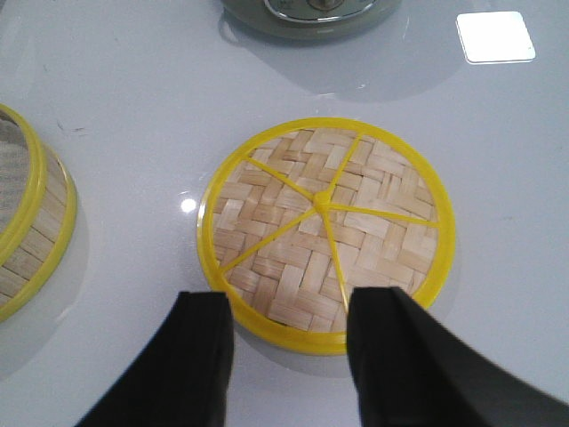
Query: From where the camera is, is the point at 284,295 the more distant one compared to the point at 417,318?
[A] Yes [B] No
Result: A
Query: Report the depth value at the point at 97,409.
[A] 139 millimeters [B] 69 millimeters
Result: B
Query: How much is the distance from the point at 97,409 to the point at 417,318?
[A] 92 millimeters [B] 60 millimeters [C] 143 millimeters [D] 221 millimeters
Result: B
